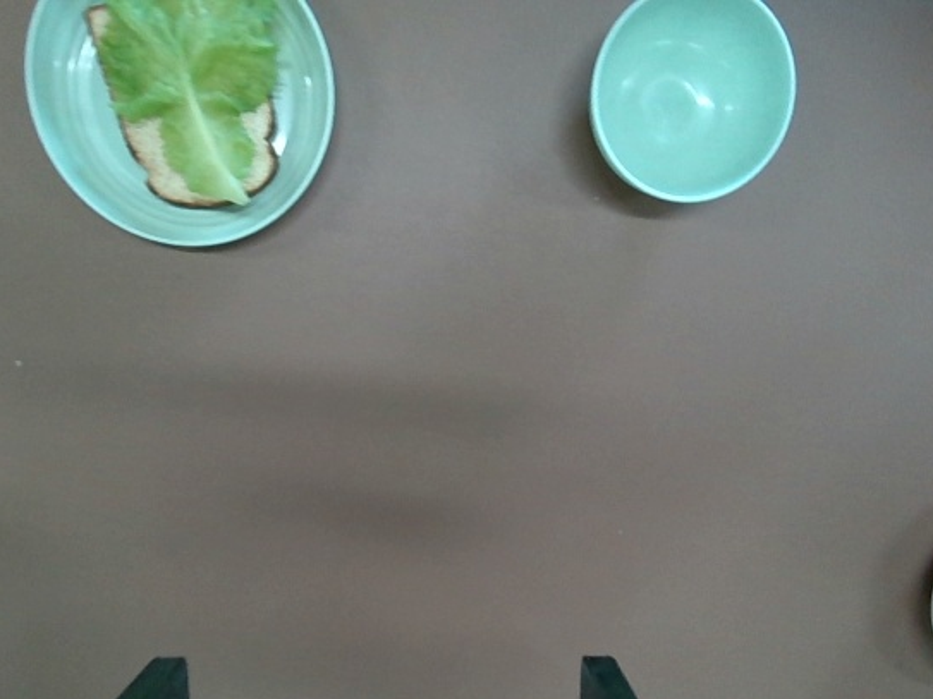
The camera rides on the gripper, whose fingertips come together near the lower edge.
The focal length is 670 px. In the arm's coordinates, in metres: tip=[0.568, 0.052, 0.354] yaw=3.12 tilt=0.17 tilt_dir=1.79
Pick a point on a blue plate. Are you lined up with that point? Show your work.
Blue plate: pixel (76, 124)
Going straight down, the gripper lands at: (395, 385)
Error right in the image ≈ -0.211 m
Error up in the image ≈ 0.187 m
Image right, in the arm's axes = (cos(yaw), sin(yaw)) = (cos(3.12), sin(3.12)) = (-1.000, 0.022)
Image up, in the arm's axes = (-sin(yaw), cos(yaw)) = (-0.022, -1.000)
Move = error right × image right + error up × image up = -0.211 × (-1.000, 0.022) + 0.187 × (-0.022, -1.000) = (0.207, -0.192) m
Target = tip + move = (0.568, 0.052) + (0.207, -0.192) = (0.775, -0.140) m
Length of the move = √(0.207² + (-0.192)²) = 0.282 m
Lined up (within 0.02 m)? 0.282 ≥ 0.02, so no
